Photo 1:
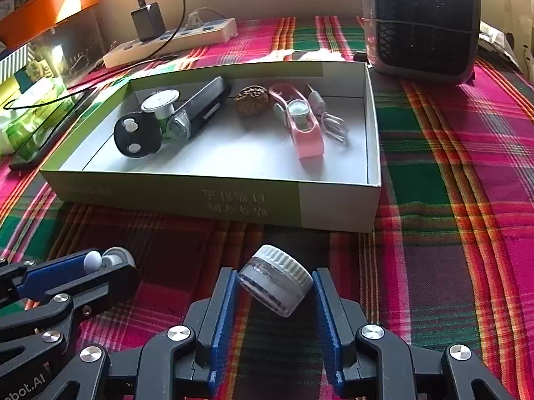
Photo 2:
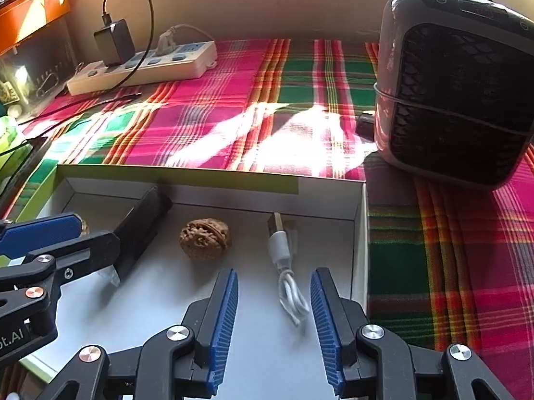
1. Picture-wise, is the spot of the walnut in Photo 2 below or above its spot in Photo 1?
Below.
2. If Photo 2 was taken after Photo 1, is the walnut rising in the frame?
No.
